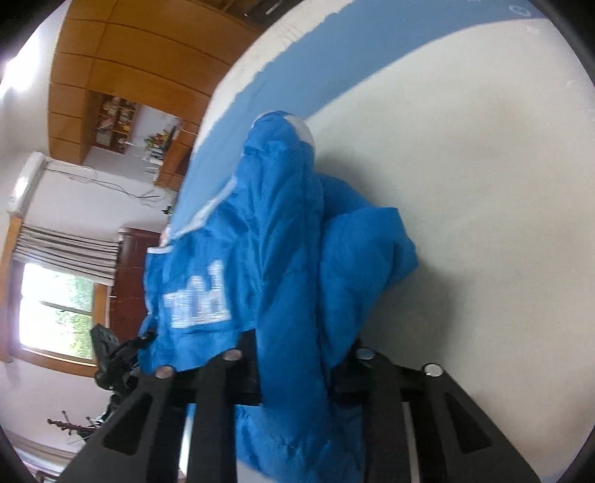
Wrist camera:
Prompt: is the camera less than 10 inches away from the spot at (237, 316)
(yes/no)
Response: yes

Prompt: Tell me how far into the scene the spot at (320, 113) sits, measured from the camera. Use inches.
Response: ~7.9 inches

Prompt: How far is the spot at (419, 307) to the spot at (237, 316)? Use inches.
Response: ~5.0 inches

